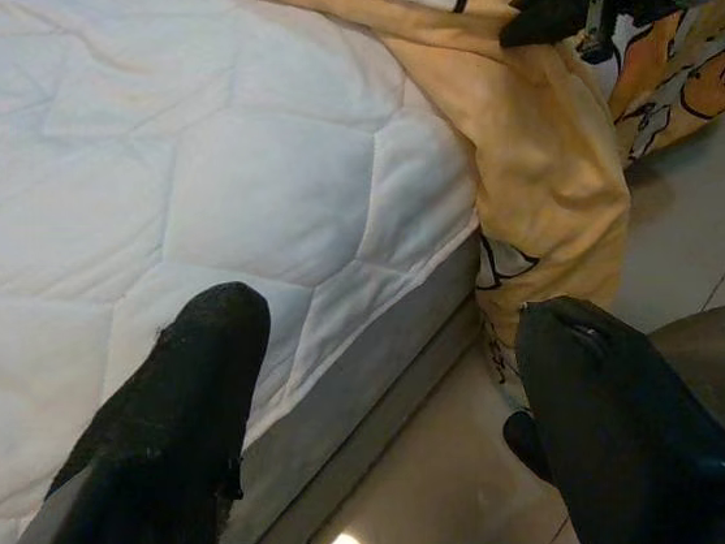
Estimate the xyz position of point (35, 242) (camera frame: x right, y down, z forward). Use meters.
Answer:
(-0.178, -0.016, 0.286)

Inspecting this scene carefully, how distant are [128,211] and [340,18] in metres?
0.192

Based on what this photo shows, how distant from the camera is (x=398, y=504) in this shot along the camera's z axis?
78.2cm

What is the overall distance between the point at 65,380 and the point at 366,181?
20.1cm

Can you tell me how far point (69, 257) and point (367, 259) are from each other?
17.2 centimetres

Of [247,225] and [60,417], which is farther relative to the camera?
[247,225]

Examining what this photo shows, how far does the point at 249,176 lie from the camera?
0.312 meters

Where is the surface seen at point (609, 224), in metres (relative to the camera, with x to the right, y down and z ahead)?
(0.186, -0.036, 0.407)

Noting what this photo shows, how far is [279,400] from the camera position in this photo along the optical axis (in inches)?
12.75

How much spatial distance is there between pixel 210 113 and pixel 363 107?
0.097 m

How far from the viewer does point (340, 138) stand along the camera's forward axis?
1.095 ft

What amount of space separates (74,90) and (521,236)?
1.061ft

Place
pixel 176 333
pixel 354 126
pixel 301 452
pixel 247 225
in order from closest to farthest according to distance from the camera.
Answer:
pixel 176 333 → pixel 247 225 → pixel 354 126 → pixel 301 452

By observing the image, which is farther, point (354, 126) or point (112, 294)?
point (354, 126)

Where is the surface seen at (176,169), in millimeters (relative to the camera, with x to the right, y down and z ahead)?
(-108, -59, 308)

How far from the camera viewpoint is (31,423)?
25.3 cm

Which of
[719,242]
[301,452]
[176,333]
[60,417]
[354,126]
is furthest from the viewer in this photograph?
[719,242]

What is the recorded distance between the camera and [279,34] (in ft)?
1.164

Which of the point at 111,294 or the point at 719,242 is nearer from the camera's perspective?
the point at 111,294

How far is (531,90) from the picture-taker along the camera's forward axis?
350 millimetres

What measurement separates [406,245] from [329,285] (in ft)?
0.217

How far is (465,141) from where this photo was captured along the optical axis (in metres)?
0.373

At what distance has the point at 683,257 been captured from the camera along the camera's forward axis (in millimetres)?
920
